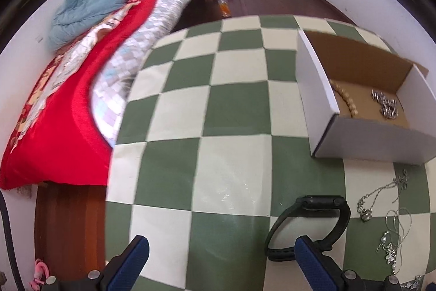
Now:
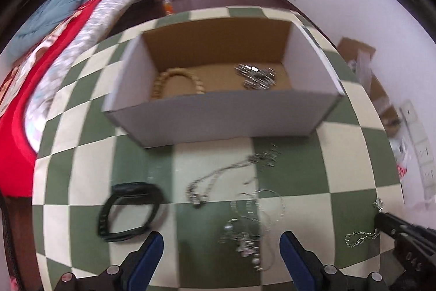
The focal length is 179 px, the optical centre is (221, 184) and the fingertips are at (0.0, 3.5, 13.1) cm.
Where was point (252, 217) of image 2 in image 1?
[396, 230]
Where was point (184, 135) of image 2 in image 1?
[355, 152]
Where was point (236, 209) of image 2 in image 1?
[387, 223]
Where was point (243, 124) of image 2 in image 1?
[394, 152]
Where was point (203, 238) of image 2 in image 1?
[366, 249]
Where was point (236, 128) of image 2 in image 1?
[389, 154]
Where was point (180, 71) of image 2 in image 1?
[333, 84]
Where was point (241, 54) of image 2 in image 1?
[370, 79]
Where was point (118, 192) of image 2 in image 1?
[312, 204]
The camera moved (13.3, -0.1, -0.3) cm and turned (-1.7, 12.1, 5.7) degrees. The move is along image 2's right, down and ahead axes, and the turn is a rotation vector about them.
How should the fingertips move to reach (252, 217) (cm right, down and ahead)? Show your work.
Same point in image 1: (396, 230)
Lens distortion: too large to triangulate
Depth by eye: about 15.5 cm
Right of the camera = (x - centre x) * depth / focal length = (252 - 221) * 15.5 / 179 = 2.7 cm
Down from the camera = (y - centre y) * depth / focal length = (217 - 184) * 15.5 / 179 = 2.9 cm
From the fingertips = (right, down, depth) - fingertips = (2.7, 2.9, 15.5) - (0.0, 3.5, 13.1) = (2.7, -0.6, 2.4) cm
Between the fingers? no
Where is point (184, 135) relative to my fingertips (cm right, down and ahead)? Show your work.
Same point in image 1: (355, 152)
Lens distortion: too large to triangulate
Depth by eye: about 15.7 cm
Right of the camera: about -3.4 cm
Down from the camera: about -4.5 cm
From the fingertips = (right, down, depth) - fingertips = (-3.4, -4.5, 15.7) - (0.0, 3.5, 13.1) = (-3.4, -8.0, 2.6) cm
Between the fingers? no
